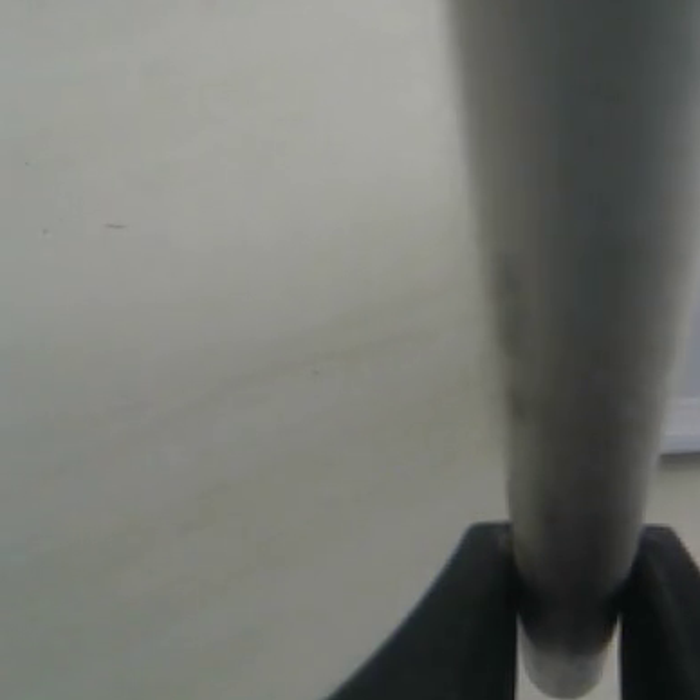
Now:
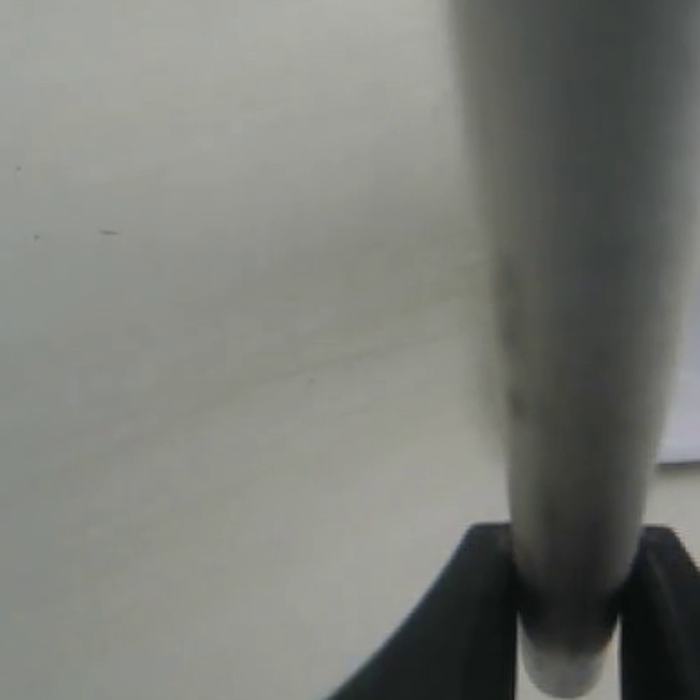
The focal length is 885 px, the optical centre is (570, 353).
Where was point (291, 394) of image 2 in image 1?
[295, 386]
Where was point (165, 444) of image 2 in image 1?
[170, 437]
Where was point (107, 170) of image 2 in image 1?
[111, 163]
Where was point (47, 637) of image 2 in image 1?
[54, 628]
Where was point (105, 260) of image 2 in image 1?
[110, 253]
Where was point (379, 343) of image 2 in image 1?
[383, 336]
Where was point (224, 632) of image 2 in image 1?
[230, 623]
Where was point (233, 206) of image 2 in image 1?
[237, 199]
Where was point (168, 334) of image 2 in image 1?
[173, 327]
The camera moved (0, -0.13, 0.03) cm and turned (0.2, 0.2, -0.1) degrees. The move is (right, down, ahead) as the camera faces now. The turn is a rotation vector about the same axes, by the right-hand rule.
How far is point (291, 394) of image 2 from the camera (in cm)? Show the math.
In image 1: (295, 386)
Lens distortion: small
With the camera's turn undone = (295, 386) rotated by (-0.2, -0.2, 0.1) degrees = (292, 389)
Disparity in y = 389 - 394 = -5 px, too small to triangulate
Depth: about 25.4 cm
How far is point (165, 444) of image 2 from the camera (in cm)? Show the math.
In image 1: (170, 437)
Lens distortion: small
With the camera's turn undone = (170, 437) rotated by (-0.2, -0.2, 0.1) degrees = (166, 440)
Disparity in y = 440 - 444 = -4 px, too small to triangulate
Depth: about 24.1 cm
